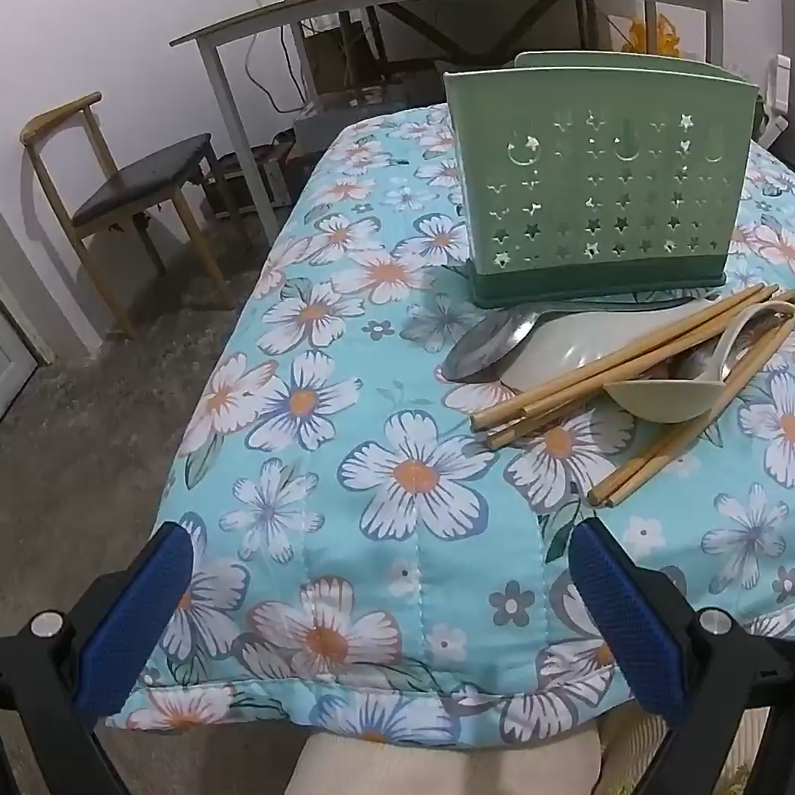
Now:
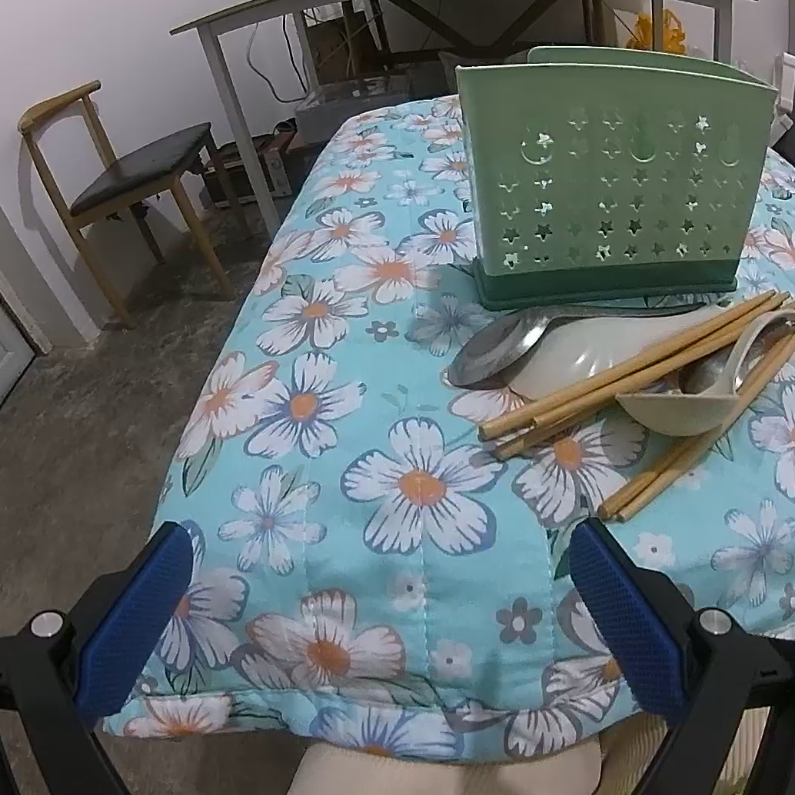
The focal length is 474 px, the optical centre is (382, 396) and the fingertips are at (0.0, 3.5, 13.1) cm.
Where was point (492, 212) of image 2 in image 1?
[482, 213]
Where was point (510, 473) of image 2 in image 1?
[502, 461]
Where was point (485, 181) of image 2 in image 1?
[474, 184]
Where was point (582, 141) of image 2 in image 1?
[567, 142]
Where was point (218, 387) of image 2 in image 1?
[220, 386]
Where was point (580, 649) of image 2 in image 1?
[573, 632]
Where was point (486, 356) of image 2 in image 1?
[478, 351]
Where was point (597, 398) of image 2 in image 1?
[585, 388]
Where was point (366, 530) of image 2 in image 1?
[362, 518]
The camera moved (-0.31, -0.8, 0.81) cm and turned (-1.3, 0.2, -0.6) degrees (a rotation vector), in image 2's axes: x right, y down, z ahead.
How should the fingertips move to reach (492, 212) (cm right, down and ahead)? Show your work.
Match in image 1: (482, 213)
Lens distortion: large, but it has little effect on this depth
With the camera's turn undone = (482, 213) rotated by (1.3, -0.2, 0.6) degrees = (483, 202)
Shift in y = 202 - 212 = -10 px
Pixels from centre = 202 - 396 = -194 px
Depth = (focal length * move down - pixels from centre * move ahead) / shift = (474 * (-0.8) - (-194) * 0.81) / (-10) = (-379.2 - (-157.14)) / (-10) = -222.06 / (-10) = 22.2 cm
Right of the camera ≈ 5.6 cm
Down from the camera ≈ -9.3 cm
From the fingertips = (right, down, depth) - fingertips = (5.6, -9.3, 22.2) - (0.0, 3.5, 13.1) = (5.6, -12.8, 9.1) cm
Would closing now pinch that exact spot? no
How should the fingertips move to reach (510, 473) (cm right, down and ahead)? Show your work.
Match in image 1: (502, 461)
Lens distortion: small
With the camera's turn undone = (502, 461) rotated by (1.3, -0.2, 0.6) degrees = (499, 451)
Shift in y = 451 - 473 = -22 px
Pixels from centre = 451 - 396 = 55 px
Depth = (focal length * move down - pixels from centre * move ahead) / shift = (474 * (-0.8) - 55 * 0.81) / (-22) = (-379.2 - 44.55) / (-22) = -423.75 / (-22) = 19.3 cm
Right of the camera ≈ 5.4 cm
Down from the camera ≈ 3.2 cm
From the fingertips = (right, down, depth) - fingertips = (5.4, 3.2, 19.3) - (0.0, 3.5, 13.1) = (5.4, -0.3, 6.2) cm
Would closing now pinch that exact spot? no
